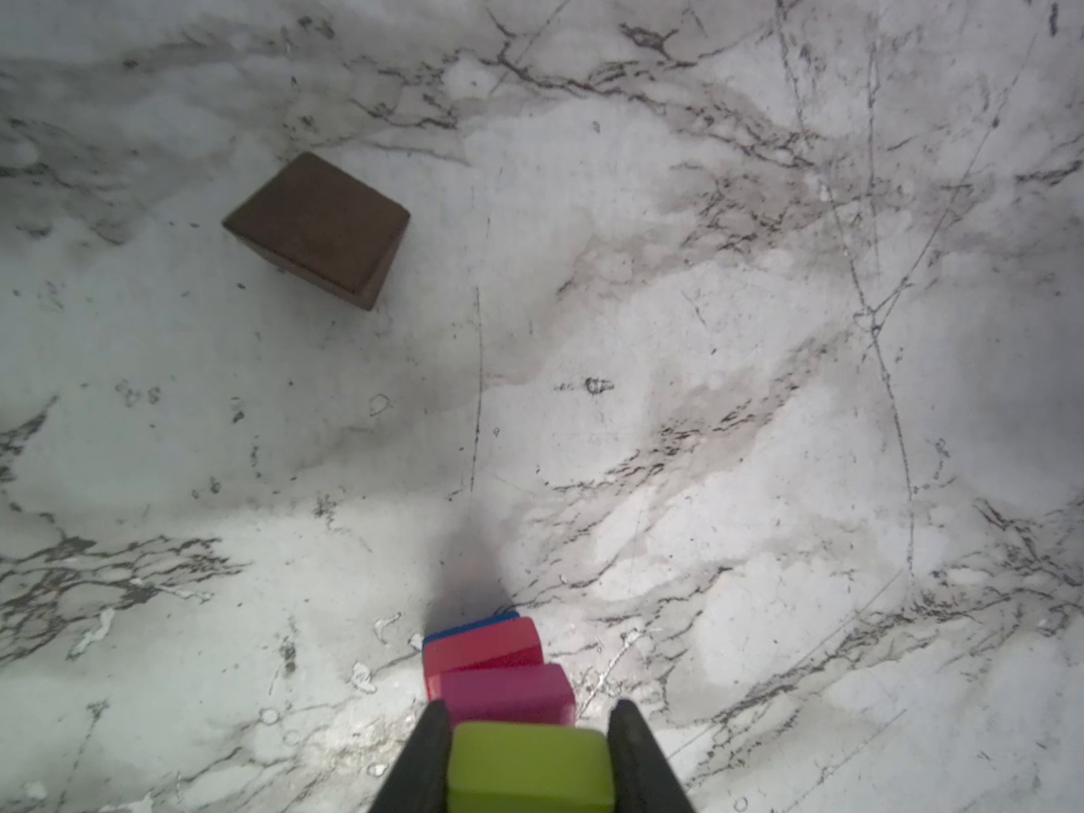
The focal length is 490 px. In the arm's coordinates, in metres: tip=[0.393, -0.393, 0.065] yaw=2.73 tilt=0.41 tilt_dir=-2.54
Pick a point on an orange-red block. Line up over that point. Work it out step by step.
Orange-red block: pixel (504, 645)
Going straight down, the gripper lands at: (523, 732)
Gap right in the picture ≈ 0.003 m
Gap up in the picture ≈ 0.000 m
Picture right, in the arm's axes = (cos(yaw), sin(yaw)) = (cos(2.73), sin(2.73)) = (-0.916, 0.400)
Picture up, in the arm's axes = (-sin(yaw), cos(yaw)) = (-0.400, -0.916)
Move = gap right × picture right + gap up × picture up = 0.003 × (-0.916, 0.400) + 0.000 × (-0.400, -0.916) = (-0.003, 0.001) m
New position = tip + move = (0.393, -0.393) + (-0.003, 0.001) = (0.390, -0.392) m
Distance to move = √((-0.003)² + 0.001²) = 0.003 m
Lined up to begin with (within 0.02 m)? 0.003 < 0.02, so yes
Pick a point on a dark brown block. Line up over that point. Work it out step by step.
Dark brown block: pixel (319, 223)
Going straight down, the gripper lands at: (523, 732)
Gap right in the picture ≈ -0.038 m
Gap up in the picture ≈ 0.096 m
Picture right, in the arm's axes = (cos(yaw), sin(yaw)) = (cos(2.73), sin(2.73)) = (-0.916, 0.400)
Picture up, in the arm's axes = (-sin(yaw), cos(yaw)) = (-0.400, -0.916)
Move = gap right × picture right + gap up × picture up = -0.038 × (-0.916, 0.400) + 0.096 × (-0.400, -0.916) = (-0.004, -0.103) m
New position = tip + move = (0.393, -0.393) + (-0.004, -0.103) = (0.389, -0.496) m
Distance to move = √((-0.004)² + (-0.103)²) = 0.103 m
Lined up to begin with (within 0.02 m)? 0.103 ≥ 0.02, so no
